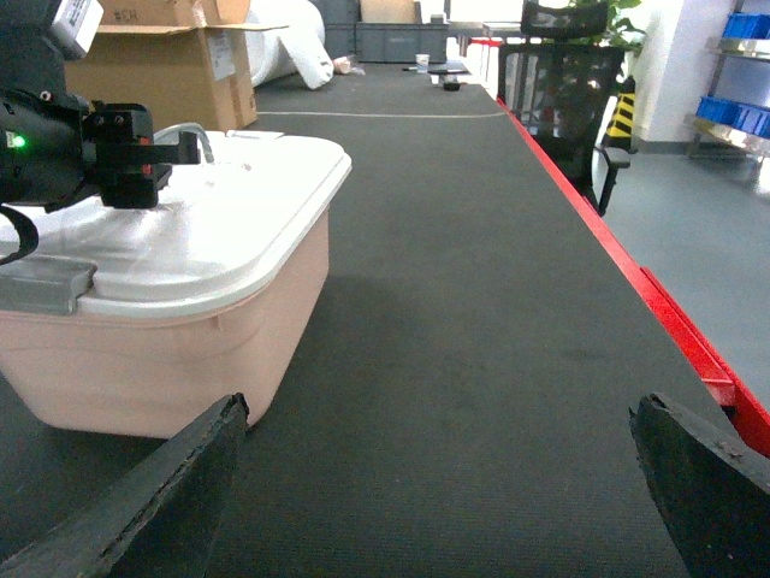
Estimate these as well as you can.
<question>Along the viewing direction, how far away is the box near (158, 361)?
[1] 16 cm
[2] 31 cm
[3] 8 cm</question>
<answer>[2] 31 cm</answer>
<question>Relative to the gripper, how far over to the left or right is the box near (158, 361)?
[1] 16 cm to the left
[2] 16 cm to the right</question>
<answer>[1] 16 cm to the left</answer>
